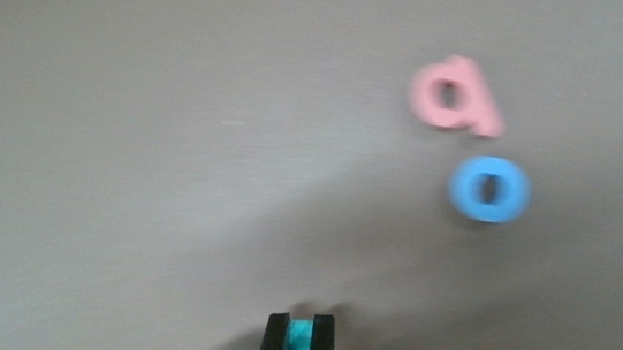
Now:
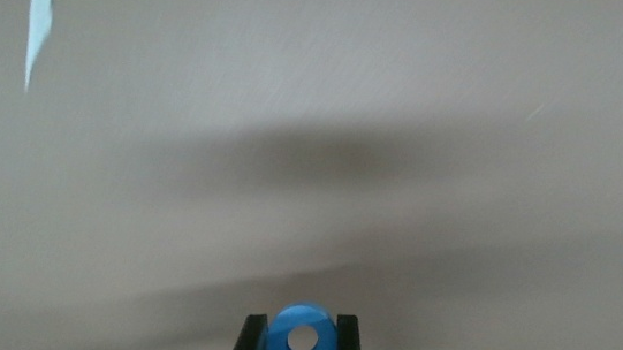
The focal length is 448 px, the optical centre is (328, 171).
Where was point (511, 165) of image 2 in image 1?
[228, 191]
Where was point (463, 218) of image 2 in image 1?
[194, 268]
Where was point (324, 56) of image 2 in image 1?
[3, 142]
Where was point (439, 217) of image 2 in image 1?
[167, 274]
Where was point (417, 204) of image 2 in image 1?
[138, 267]
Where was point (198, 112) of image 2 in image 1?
out of view
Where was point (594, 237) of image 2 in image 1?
[357, 245]
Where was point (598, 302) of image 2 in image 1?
[393, 324]
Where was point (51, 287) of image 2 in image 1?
out of view
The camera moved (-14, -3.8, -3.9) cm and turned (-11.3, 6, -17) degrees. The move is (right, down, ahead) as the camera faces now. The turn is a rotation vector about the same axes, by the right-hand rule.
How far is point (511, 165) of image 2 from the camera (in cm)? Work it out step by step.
Match in image 1: (228, 191)
Lens distortion: small
Without the rotation = (228, 191) rotated by (11.3, -6, 17) degrees = (188, 64)
Parallax in x = 188 - 511 = -323 px
Pixels from centre = 188 - 328 = -140 px
Depth = (focal length * move right - pixels from centre * move ahead) / parallax = (448 * (-14) - (-140) * (-3.9)) / (-323) = (-6272 - 546) / (-323) = -6818 / (-323) = 21.1 cm
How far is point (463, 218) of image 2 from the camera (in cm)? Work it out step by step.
Match in image 1: (194, 268)
Lens distortion: small
Without the rotation = (194, 268) rotated by (11.3, -6, 17) degrees = (134, 130)
Parallax in x = 134 - 463 = -329 px
Pixels from centre = 134 - 328 = -194 px
Depth = (focal length * move right - pixels from centre * move ahead) / parallax = (448 * (-14) - (-194) * (-3.9)) / (-329) = (-6272 - 756.6) / (-329) = -7028.6 / (-329) = 21.4 cm
